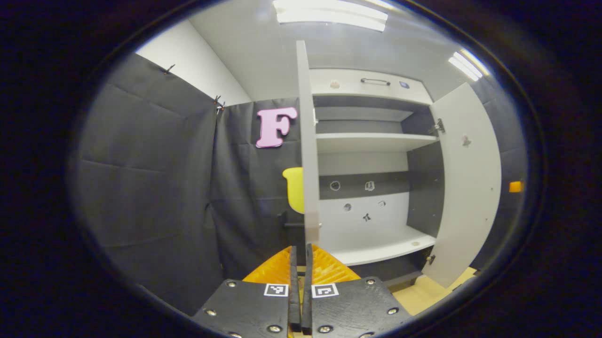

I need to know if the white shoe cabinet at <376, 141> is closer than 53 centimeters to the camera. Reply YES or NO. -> YES
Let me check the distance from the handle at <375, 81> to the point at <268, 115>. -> 76.6 centimeters
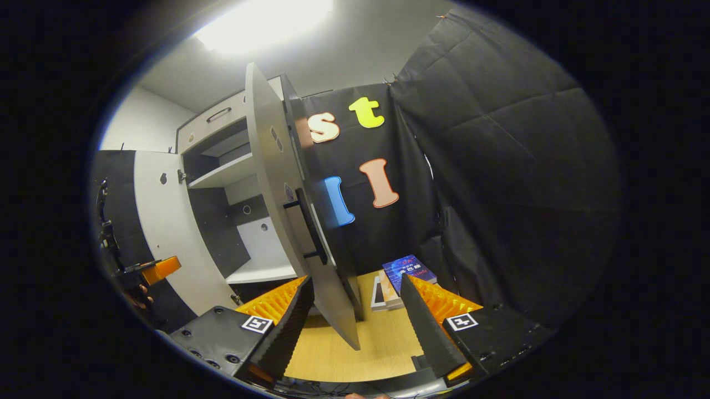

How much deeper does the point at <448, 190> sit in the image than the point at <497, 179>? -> 40.4 centimeters
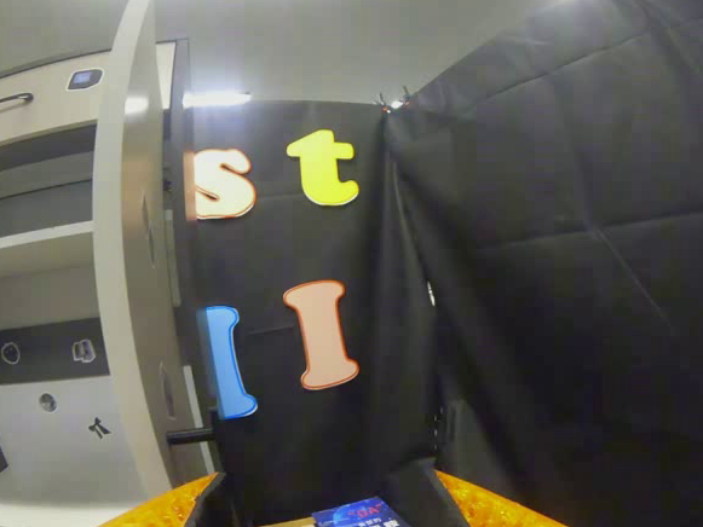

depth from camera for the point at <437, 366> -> 104.7 centimeters
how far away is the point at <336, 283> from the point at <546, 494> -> 82.4 centimeters
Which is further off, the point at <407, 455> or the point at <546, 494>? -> the point at <407, 455>
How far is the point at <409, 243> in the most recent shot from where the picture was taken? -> 112.5 centimeters
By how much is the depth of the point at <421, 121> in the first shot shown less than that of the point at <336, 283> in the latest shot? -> 61.5 centimeters
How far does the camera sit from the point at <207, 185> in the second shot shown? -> 58.4 centimeters
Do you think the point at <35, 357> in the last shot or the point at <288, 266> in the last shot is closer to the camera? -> the point at <35, 357> in the last shot
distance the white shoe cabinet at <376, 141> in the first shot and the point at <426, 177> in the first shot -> 37.3 centimeters
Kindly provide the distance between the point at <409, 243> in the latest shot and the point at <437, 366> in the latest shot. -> 41.0 centimeters
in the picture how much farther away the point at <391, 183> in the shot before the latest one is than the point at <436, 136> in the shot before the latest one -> 29.4 centimeters
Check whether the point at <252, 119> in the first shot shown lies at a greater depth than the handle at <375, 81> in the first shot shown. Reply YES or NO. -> YES
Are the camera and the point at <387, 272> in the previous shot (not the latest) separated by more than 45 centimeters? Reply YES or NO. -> YES
